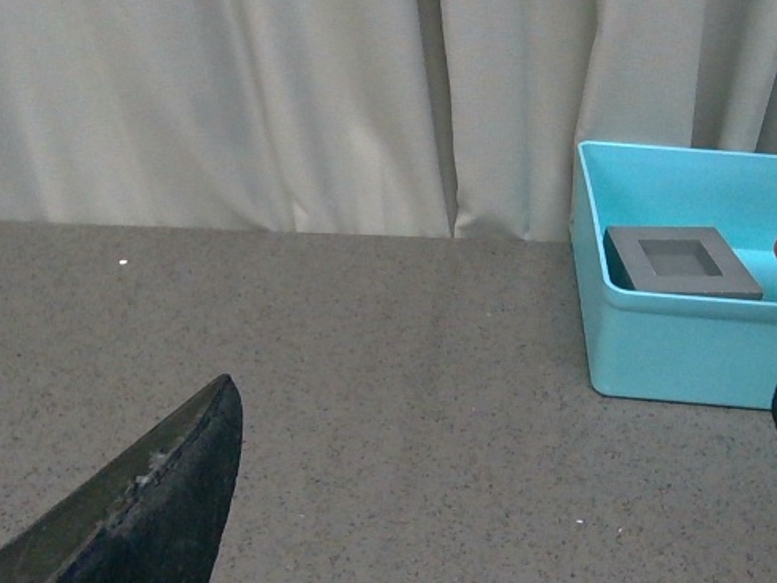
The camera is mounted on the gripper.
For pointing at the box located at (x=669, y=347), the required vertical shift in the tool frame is down.
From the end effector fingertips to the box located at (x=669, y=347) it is 363 mm.
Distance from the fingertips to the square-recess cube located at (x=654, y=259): 423 mm.
